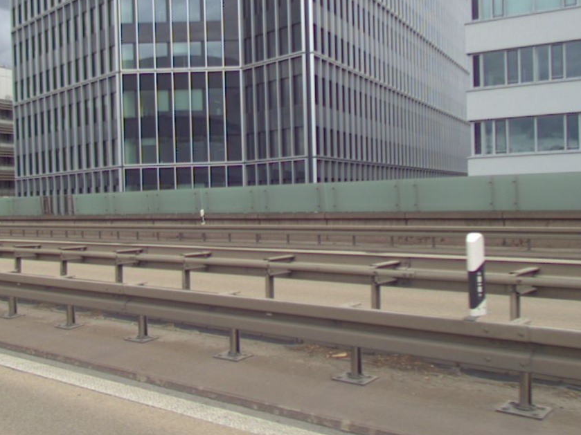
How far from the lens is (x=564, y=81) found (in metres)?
38.6

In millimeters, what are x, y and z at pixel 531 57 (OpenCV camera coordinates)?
(12590, -8302, 38954)

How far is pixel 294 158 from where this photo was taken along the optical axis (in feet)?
192

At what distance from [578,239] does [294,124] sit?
136 feet

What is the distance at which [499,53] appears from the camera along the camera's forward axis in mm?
39794

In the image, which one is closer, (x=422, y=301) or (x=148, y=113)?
(x=422, y=301)

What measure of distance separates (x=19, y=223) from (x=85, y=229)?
318 inches

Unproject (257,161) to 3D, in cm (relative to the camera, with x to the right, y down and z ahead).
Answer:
(-303, -486, 6184)

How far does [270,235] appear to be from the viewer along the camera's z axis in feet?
79.4

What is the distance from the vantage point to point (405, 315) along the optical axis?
27.7ft

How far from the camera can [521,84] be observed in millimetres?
39480

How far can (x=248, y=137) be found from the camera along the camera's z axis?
6256 centimetres

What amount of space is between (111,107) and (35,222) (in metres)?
29.3

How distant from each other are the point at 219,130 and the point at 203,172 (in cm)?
407

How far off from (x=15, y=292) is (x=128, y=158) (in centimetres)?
5490

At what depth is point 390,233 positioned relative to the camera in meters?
21.6

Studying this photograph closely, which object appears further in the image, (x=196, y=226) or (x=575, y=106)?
(x=575, y=106)

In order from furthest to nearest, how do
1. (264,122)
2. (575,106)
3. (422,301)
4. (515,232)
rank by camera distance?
(264,122)
(575,106)
(515,232)
(422,301)

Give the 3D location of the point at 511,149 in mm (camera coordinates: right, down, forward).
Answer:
(11739, -3627, 39633)

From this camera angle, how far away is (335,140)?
6224 centimetres

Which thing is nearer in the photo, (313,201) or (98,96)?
(313,201)

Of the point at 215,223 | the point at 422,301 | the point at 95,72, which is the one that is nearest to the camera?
the point at 422,301

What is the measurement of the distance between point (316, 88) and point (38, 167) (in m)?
33.8
